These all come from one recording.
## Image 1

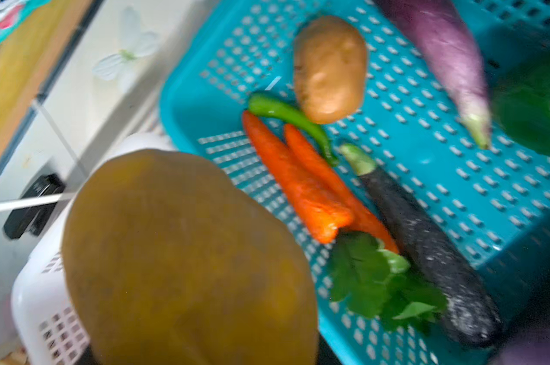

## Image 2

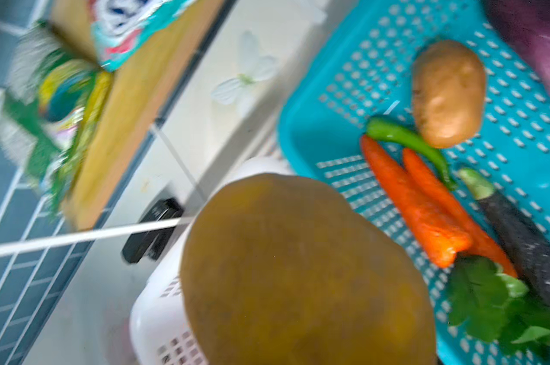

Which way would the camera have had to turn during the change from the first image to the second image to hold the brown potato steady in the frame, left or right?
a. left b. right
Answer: b
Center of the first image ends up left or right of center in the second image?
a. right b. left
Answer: a
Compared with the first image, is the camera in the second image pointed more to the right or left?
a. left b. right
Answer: a
